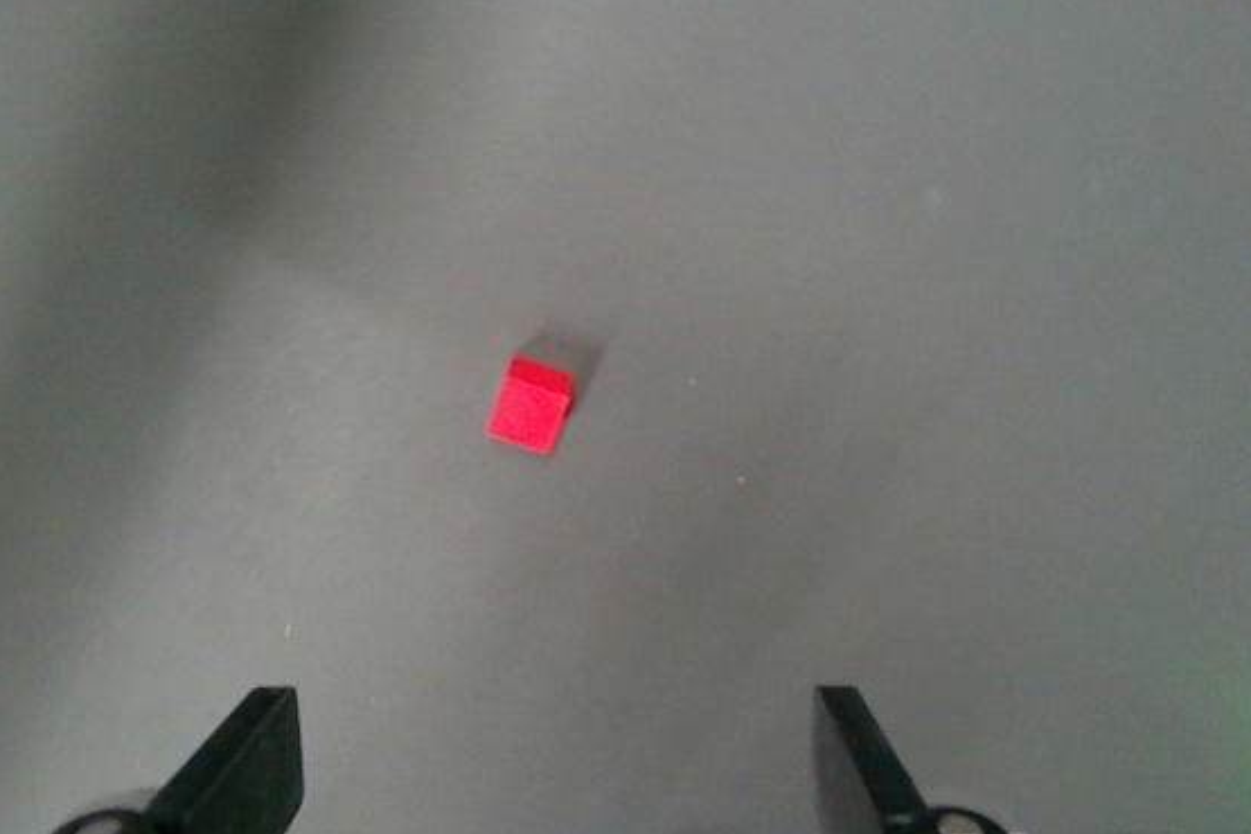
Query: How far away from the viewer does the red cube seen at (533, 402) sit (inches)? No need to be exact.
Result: 18 inches
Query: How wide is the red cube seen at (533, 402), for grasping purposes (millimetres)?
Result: 37 millimetres
